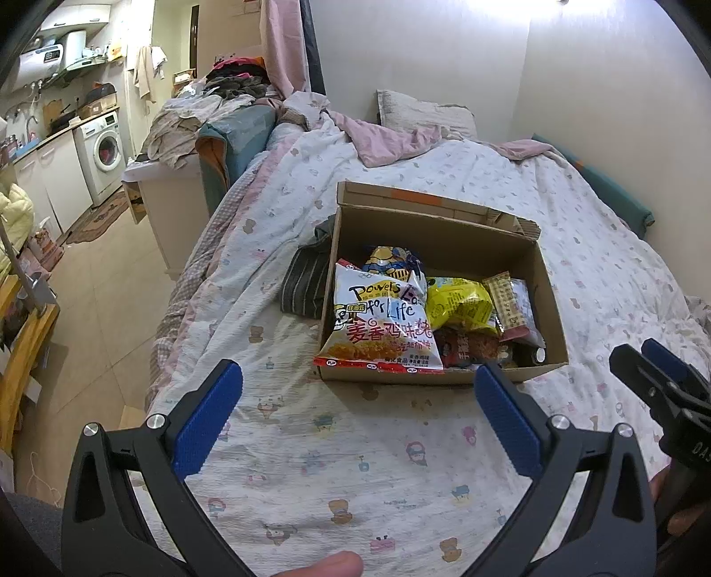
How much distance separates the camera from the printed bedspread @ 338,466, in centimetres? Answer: 22.5
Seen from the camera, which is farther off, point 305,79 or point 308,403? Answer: point 305,79
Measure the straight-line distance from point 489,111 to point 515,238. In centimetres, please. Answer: 169.7
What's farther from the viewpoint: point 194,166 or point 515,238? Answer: point 194,166
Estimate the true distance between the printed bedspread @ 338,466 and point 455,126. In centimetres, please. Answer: 167.0
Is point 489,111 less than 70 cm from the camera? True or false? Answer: false
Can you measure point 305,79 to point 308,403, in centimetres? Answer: 116.1
